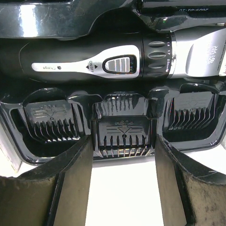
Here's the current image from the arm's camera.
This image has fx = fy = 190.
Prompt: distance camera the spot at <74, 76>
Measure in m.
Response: 0.135 m

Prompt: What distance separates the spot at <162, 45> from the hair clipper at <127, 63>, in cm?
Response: 2.7 cm

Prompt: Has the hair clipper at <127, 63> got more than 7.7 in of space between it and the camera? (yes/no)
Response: no

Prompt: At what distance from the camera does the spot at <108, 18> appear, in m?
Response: 0.118 m

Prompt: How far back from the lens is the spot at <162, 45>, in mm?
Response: 124 mm

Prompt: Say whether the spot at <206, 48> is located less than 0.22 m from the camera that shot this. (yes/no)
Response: yes

